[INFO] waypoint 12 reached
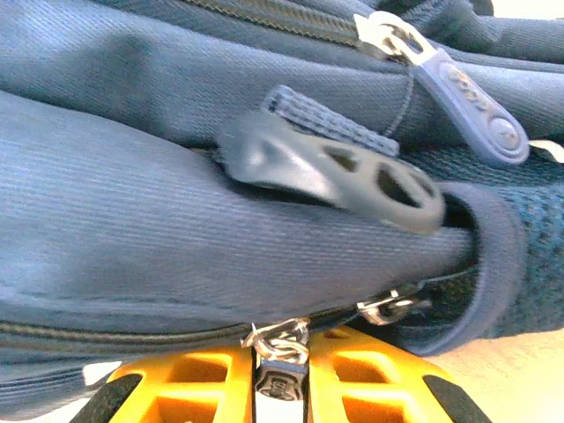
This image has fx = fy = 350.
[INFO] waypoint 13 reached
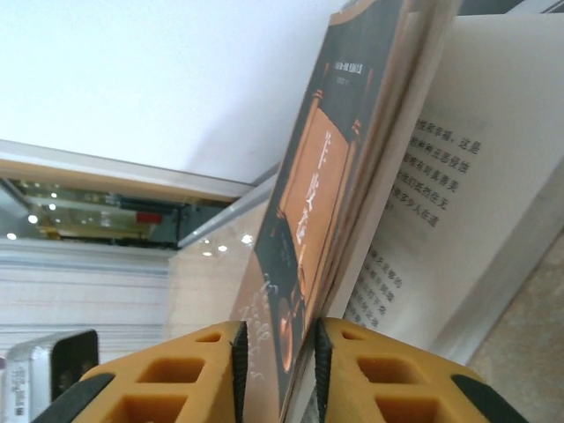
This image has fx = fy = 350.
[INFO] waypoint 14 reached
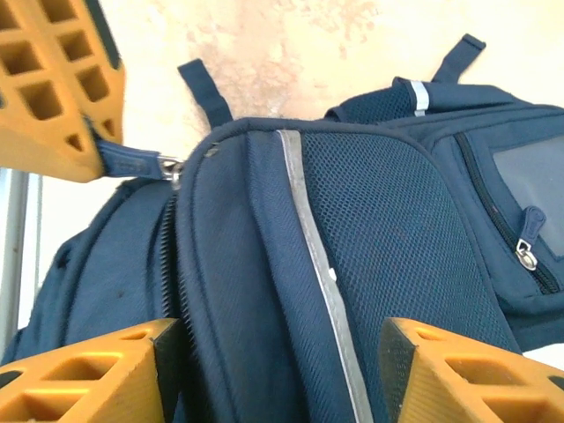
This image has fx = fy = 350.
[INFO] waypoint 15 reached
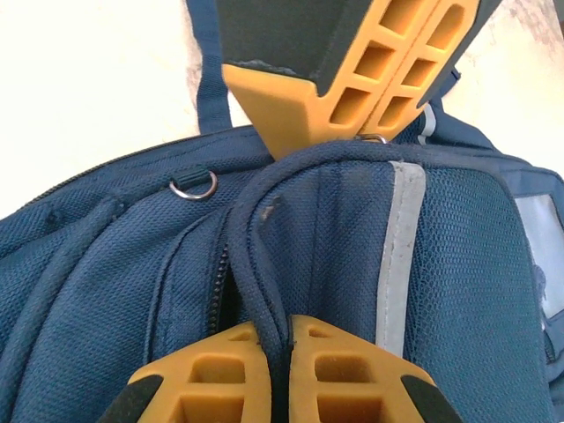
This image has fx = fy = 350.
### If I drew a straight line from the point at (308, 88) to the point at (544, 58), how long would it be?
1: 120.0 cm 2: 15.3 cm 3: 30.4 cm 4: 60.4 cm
4

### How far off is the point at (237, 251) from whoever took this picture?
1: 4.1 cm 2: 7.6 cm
2

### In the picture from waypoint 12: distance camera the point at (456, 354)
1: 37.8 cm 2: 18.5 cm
2

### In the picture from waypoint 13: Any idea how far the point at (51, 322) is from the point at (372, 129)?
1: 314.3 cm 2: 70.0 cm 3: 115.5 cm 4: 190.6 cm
2

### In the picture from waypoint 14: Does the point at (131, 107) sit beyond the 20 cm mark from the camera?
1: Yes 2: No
1

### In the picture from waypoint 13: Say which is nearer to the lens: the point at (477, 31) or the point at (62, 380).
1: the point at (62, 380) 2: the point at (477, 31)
2

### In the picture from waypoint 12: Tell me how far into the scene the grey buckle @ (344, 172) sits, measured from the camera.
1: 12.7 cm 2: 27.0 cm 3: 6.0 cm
3

